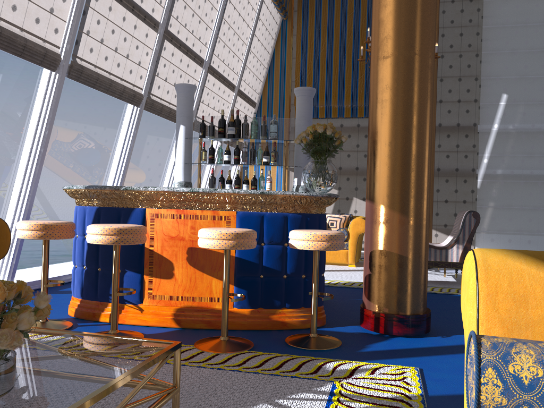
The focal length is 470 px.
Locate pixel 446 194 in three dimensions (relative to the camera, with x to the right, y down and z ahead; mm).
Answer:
(3305, -288, 9475)

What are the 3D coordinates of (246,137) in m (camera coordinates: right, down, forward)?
(-0.42, -0.84, 5.54)

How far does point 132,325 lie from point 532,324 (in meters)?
3.05

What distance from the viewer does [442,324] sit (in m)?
3.97

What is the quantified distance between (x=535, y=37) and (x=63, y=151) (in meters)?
22.8

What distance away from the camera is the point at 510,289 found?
1.25 meters

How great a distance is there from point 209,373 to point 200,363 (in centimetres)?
18

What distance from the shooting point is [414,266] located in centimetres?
353

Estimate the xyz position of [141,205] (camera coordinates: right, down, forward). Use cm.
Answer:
(-109, -3, 363)

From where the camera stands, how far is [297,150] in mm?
4898

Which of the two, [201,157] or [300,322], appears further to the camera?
[201,157]

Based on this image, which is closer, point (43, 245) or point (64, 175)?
point (43, 245)

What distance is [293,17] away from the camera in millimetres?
10277

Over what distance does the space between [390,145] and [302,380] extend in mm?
1862

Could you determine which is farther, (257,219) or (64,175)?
(64,175)

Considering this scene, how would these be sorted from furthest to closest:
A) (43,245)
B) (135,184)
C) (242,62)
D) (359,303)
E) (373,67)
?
(135,184)
(242,62)
(359,303)
(373,67)
(43,245)

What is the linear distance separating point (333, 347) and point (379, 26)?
242cm

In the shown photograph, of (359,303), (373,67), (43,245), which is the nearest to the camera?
(43,245)

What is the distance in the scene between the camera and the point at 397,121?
11.6 feet

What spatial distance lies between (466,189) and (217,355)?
7753 mm

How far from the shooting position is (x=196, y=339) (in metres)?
3.29

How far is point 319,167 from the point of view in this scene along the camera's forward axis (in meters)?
3.66

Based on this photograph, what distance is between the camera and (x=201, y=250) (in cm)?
359
